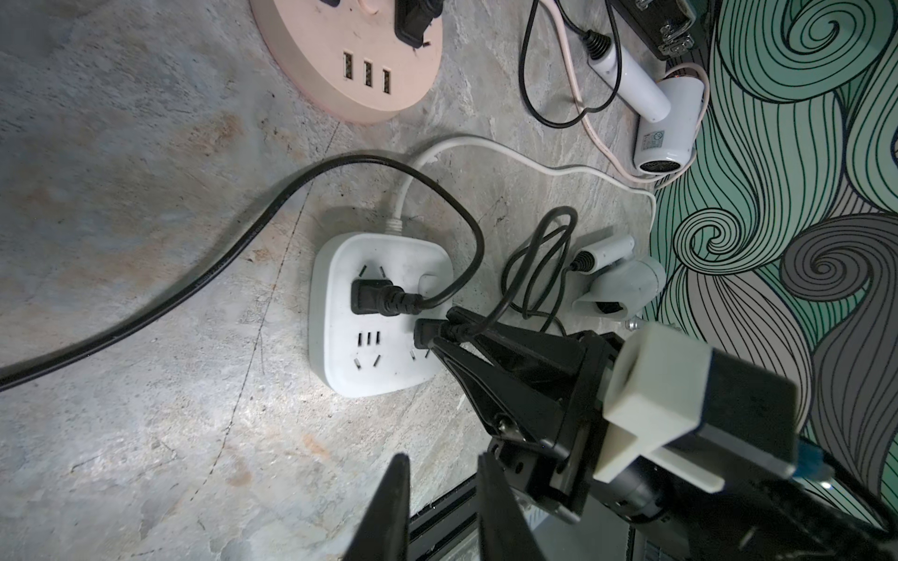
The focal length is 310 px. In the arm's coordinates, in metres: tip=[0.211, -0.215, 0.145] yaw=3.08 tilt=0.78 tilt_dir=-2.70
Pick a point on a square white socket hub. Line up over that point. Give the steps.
Square white socket hub: at (366, 359)
Where the gripper would land: (308, 358)
Error right in the image ≈ 0.031 m
Error up in the image ≈ -0.005 m
Image right, in the arm's axes = (cos(yaw), sin(yaw)) = (cos(3.08), sin(3.08)) = (-0.998, 0.062)
Image up, in the arm's axes = (-sin(yaw), cos(yaw)) = (-0.062, -0.998)
Move = error right · image right + error up · image up = 0.031 · (-0.998, 0.062) + (-0.005) · (-0.062, -0.998) = (-0.031, 0.007) m
Target = tip + move = (0.211, -0.215) + (-0.031, 0.007) = (0.180, -0.208) m
Distance to move = √((-0.031)² + 0.007²) = 0.032 m
Lined up to begin with (within 0.02 m)? 0.032 ≥ 0.02, so no
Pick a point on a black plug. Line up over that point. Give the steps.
Black plug: at (409, 22)
Where the gripper would land: (308, 358)
Error right in the image ≈ 0.058 m
Error up in the image ≈ 0.180 m
Image right, in the arm's axes = (cos(yaw), sin(yaw)) = (cos(3.08), sin(3.08)) = (-0.998, 0.062)
Image up, in the arm's axes = (-sin(yaw), cos(yaw)) = (-0.062, -0.998)
Move = error right · image right + error up · image up = 0.058 · (-0.998, 0.062) + 0.180 · (-0.062, -0.998) = (-0.069, -0.176) m
Target = tip + move = (0.211, -0.215) + (-0.069, -0.176) = (0.142, -0.391) m
Distance to move = √((-0.069)² + (-0.176)²) = 0.189 m
Lined up to begin with (within 0.02 m)? 0.189 ≥ 0.02, so no
